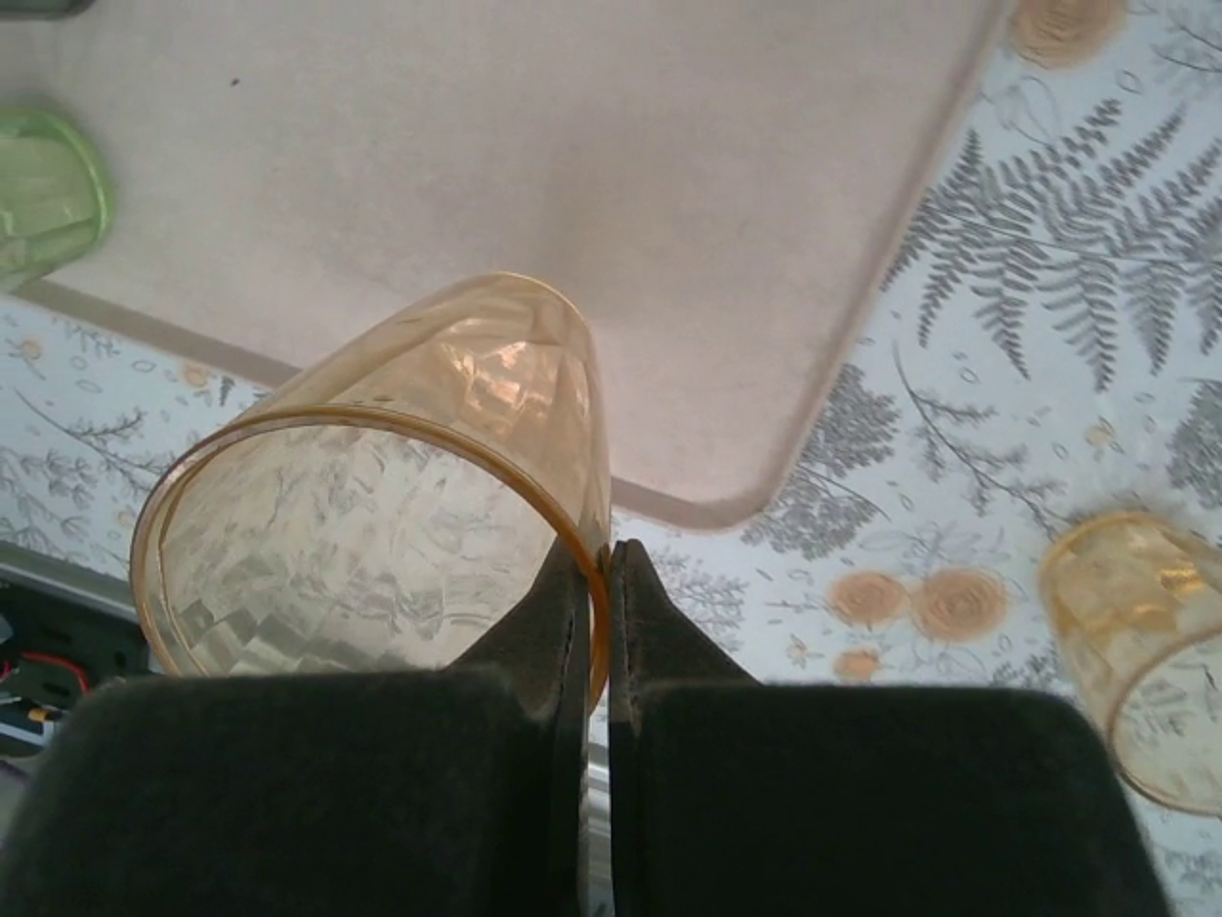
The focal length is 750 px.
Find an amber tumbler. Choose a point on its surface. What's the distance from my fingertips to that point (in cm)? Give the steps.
Where the fingertips would meet: at (606, 552), depth ≈ 14.9 cm
Amber tumbler: at (1131, 583), depth ≈ 26.4 cm
Ahead = object depth - fingertip depth = 26.4 - 14.9 = 11.5 cm
Right of the fingertips ≈ 18.5 cm
Down from the fingertips ≈ 2.6 cm
Total distance = sqrt(ahead^2 + right^2 + down^2) = sqrt(11.5^2 + 18.5^2 + 2.6^2) = 21.9 cm
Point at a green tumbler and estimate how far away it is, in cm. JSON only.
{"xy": [52, 180], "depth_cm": 27.5}
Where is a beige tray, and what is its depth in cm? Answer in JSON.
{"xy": [707, 167], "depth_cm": 27.2}
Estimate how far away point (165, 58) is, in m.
0.28
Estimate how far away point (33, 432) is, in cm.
35.6
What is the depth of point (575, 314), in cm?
29.9
